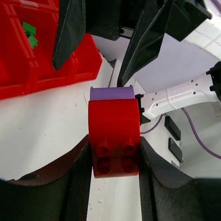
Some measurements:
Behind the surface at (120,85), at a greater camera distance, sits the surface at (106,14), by 1.5 in.
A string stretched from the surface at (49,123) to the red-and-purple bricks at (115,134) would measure 15.6 in.
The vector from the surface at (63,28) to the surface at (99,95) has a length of 3.3 in.
